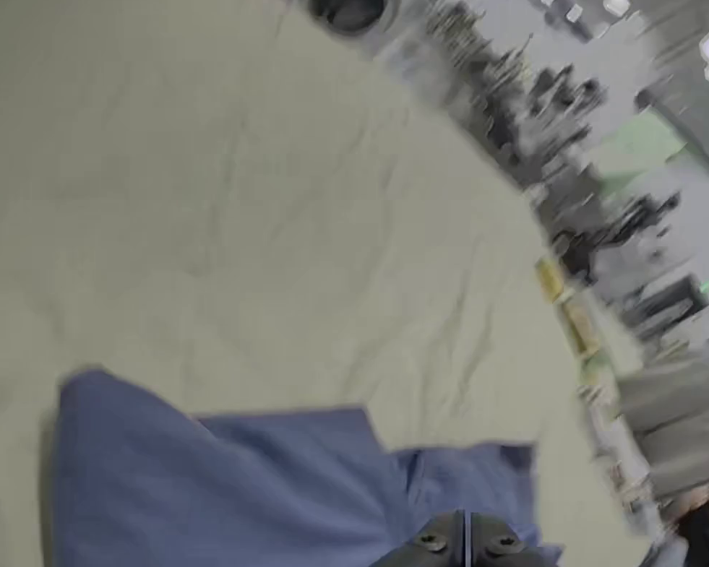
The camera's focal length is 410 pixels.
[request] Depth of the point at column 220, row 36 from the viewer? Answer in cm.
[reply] Roughly 51.0 cm.
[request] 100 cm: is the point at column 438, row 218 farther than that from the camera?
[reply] No.
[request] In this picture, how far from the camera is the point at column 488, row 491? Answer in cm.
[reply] The depth is 37.0 cm.
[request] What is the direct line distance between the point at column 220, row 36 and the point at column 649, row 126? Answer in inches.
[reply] ~242.9 in
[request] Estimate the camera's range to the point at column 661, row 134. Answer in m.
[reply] About 4.317 m from the camera.
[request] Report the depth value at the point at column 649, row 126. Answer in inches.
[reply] Somewhere near 178.4 in.
